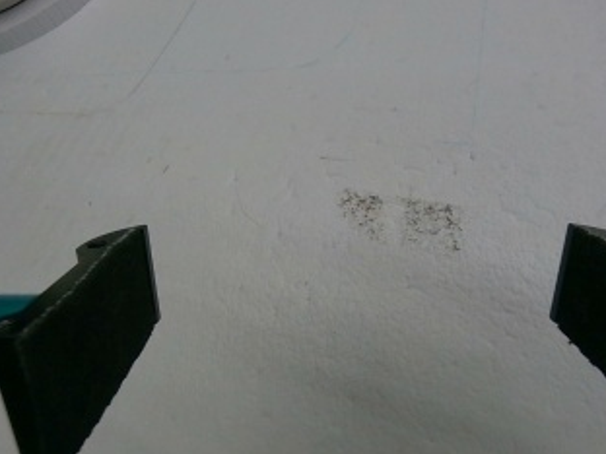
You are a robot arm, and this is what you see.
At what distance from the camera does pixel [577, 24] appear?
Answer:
20.2 centimeters.
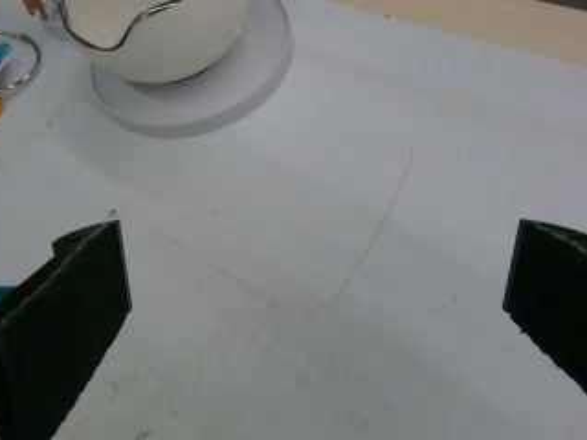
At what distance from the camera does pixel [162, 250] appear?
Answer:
25.7 centimeters.
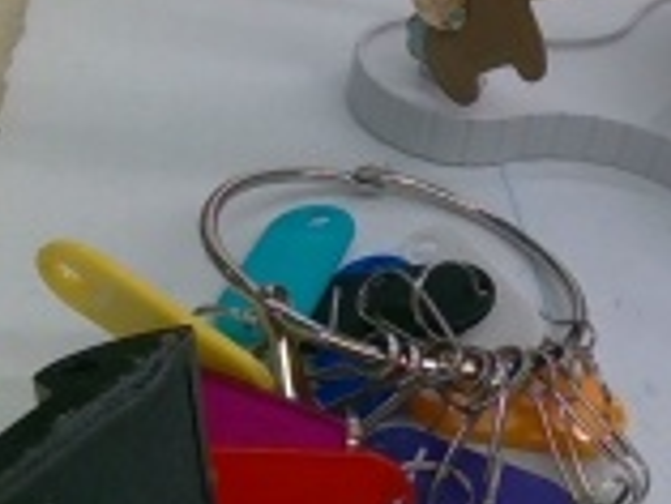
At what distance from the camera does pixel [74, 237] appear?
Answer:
23.0 centimeters.
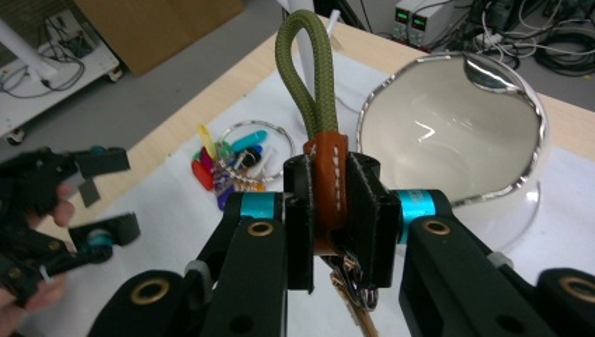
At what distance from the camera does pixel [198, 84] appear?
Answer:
152.2 centimeters.
